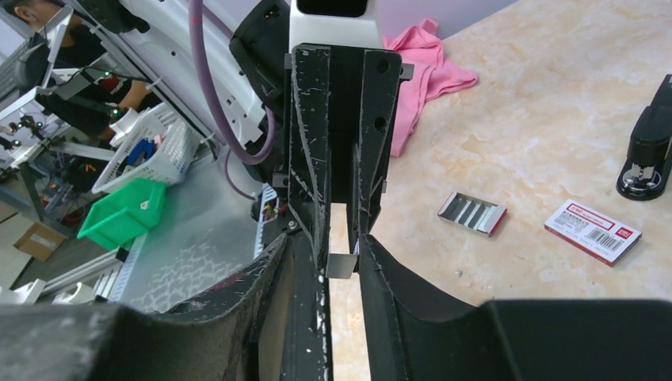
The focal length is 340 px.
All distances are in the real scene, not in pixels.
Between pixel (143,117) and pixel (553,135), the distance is 1.120 m.
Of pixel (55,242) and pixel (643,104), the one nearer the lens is pixel (643,104).
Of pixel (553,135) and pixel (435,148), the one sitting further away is pixel (435,148).
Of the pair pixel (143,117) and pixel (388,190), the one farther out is pixel (143,117).
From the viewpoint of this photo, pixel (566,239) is 0.342 m away.
